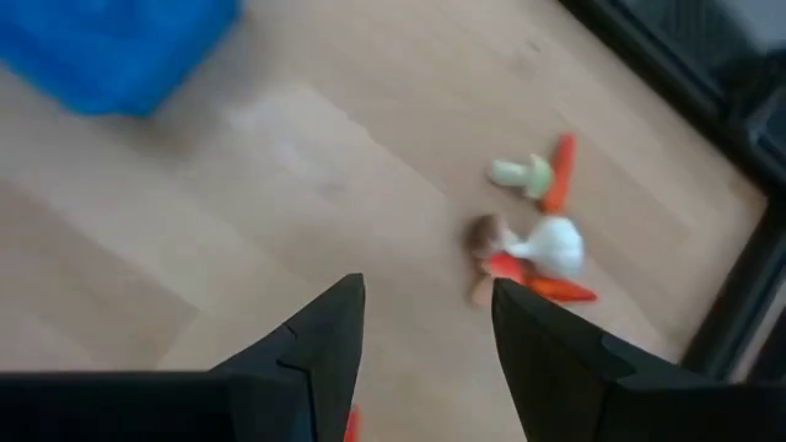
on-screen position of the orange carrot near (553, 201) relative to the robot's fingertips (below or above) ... above
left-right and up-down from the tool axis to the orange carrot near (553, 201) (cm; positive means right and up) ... [9, -2]
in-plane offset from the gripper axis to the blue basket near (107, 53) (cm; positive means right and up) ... [-17, 7]
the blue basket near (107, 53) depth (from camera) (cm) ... 21
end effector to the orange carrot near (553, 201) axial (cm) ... 15
